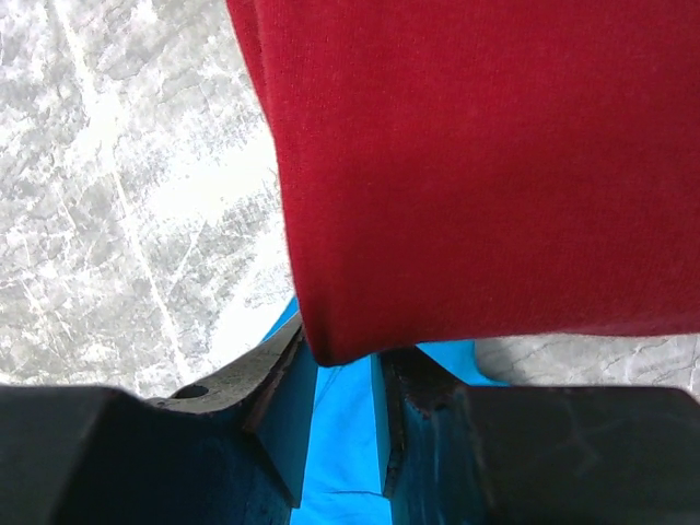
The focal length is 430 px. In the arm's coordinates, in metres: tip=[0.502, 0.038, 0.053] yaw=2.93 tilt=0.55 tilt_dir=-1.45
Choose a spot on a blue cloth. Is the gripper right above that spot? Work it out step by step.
Blue cloth: at (341, 494)
Going straight down, the gripper lands at: (364, 275)
Offset right in the image ≈ -0.013 m
Offset up in the image ≈ -0.131 m
Image right, in the arm's axes = (cos(yaw), sin(yaw)) = (cos(2.93), sin(2.93)) = (-0.978, 0.210)
Image up, in the arm's axes = (-sin(yaw), cos(yaw)) = (-0.210, -0.978)
Move = offset right × image right + offset up × image up = -0.013 × (-0.978, 0.210) + (-0.131) × (-0.210, -0.978) = (0.040, 0.125) m
Goal = tip + move = (0.502, 0.038) + (0.040, 0.125) = (0.542, 0.163) m
Length of the move = √(0.040² + 0.125²) = 0.131 m
Lined up (within 0.02 m)? 0.131 ≥ 0.02, so no
